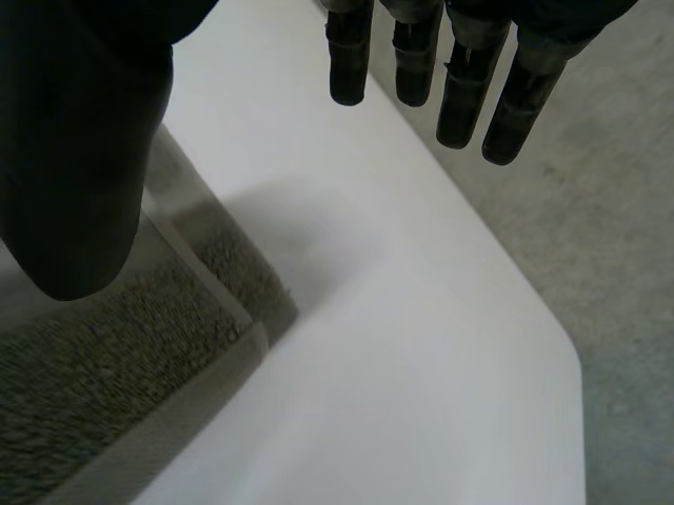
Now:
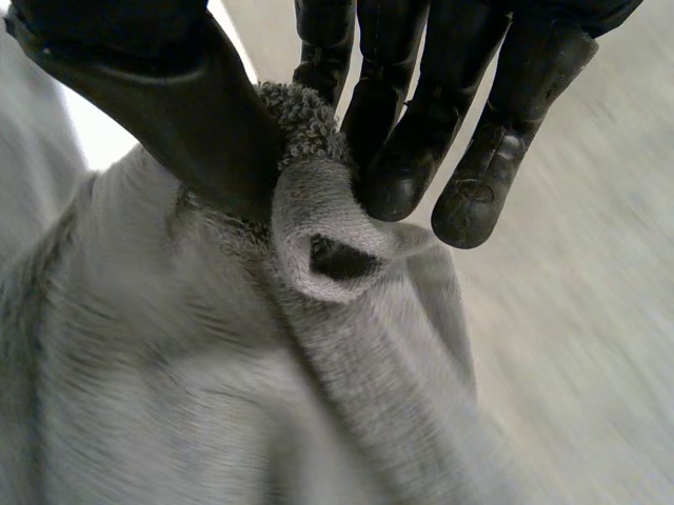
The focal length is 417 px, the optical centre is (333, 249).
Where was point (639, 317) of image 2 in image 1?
out of view
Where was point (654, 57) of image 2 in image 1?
out of view
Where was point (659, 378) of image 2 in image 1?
out of view
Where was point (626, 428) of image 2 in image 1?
out of view
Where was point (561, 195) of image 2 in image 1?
out of view
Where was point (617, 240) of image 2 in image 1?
out of view
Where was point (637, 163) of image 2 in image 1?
out of view
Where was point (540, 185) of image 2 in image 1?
out of view
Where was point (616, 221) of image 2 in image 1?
out of view
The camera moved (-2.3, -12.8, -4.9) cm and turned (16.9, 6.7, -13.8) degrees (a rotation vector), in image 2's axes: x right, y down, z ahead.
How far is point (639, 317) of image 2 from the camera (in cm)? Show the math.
Same point in image 1: out of view, so can't triangulate
Depth by eye ~ 52.5 cm
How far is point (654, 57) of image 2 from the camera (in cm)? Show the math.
Same point in image 1: out of view, so can't triangulate
Depth by eye ~ 52.0 cm
